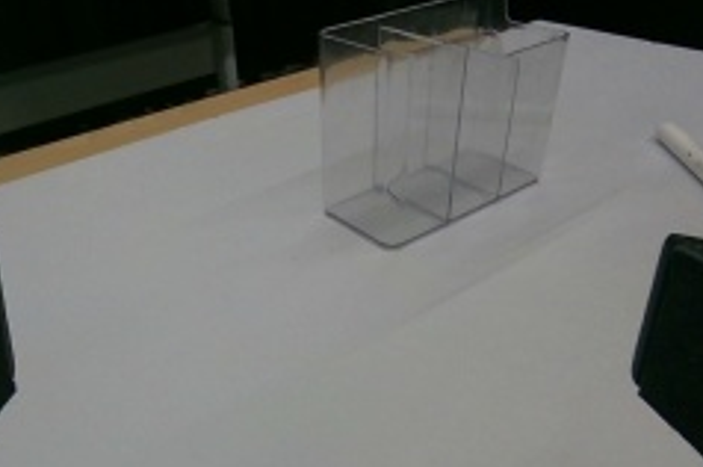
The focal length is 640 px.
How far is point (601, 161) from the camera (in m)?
0.414
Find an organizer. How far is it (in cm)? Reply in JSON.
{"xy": [441, 72], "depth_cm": 30.6}
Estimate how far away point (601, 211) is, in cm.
36.1
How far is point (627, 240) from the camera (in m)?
0.335
